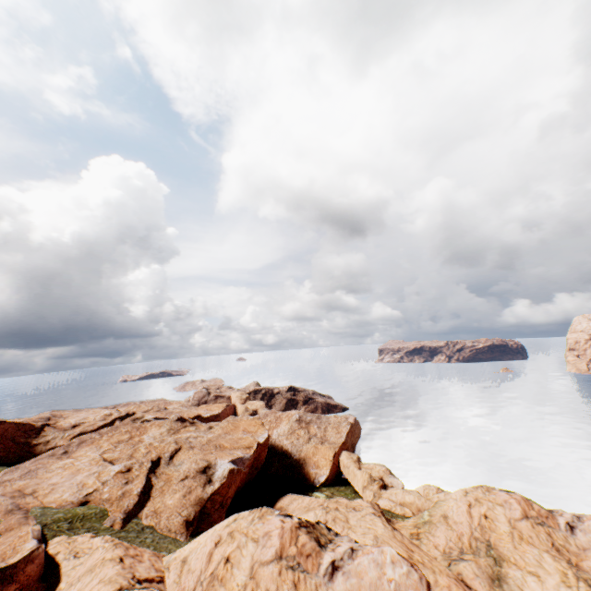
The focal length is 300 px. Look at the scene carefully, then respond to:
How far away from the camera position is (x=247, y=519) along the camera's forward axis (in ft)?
78.5

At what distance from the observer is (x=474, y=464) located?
58688 mm

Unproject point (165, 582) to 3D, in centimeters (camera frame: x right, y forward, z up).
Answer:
(-928, 2112, -2050)

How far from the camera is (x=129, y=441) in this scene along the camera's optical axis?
54875mm

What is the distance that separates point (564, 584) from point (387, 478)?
2819 cm

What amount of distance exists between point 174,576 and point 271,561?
740 cm

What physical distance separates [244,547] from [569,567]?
26778 mm

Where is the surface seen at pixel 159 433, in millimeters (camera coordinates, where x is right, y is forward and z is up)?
(-26835, 58219, -27199)

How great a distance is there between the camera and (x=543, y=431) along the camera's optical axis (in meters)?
72.8

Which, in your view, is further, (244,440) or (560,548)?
(244,440)

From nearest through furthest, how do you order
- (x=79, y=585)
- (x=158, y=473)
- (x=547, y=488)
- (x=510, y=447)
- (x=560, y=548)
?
1. (x=79, y=585)
2. (x=560, y=548)
3. (x=158, y=473)
4. (x=547, y=488)
5. (x=510, y=447)

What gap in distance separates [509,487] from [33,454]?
8535cm

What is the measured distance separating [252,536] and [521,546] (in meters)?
24.6

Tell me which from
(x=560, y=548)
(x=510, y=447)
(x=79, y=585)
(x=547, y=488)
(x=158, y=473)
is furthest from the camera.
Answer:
(x=510, y=447)

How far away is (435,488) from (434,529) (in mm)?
20115

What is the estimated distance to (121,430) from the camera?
58688 millimetres

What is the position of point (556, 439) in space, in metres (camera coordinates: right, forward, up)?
(59.92, 67.88, -32.98)

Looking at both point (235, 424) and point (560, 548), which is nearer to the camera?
point (560, 548)

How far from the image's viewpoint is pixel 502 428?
7619 cm

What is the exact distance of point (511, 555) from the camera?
26.1 meters

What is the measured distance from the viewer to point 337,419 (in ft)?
230

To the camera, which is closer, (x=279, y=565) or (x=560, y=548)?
(x=279, y=565)

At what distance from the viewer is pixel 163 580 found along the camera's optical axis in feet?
69.5
